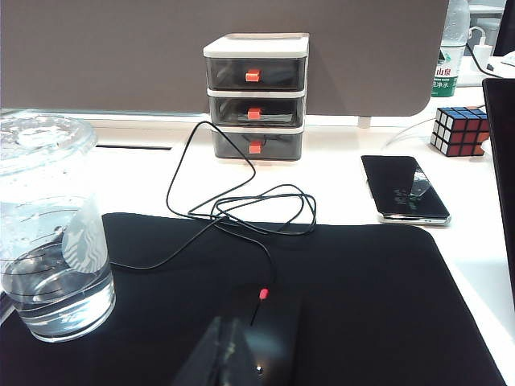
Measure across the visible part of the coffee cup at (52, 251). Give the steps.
Real size ≈ 16.0 cm
Endpoints: (35, 113), (64, 340)
Size in the image = √((64 - 35)² + (340 - 113)²) = 229 px
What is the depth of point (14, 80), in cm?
69.8
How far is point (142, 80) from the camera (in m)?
0.66
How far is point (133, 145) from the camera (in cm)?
60.2
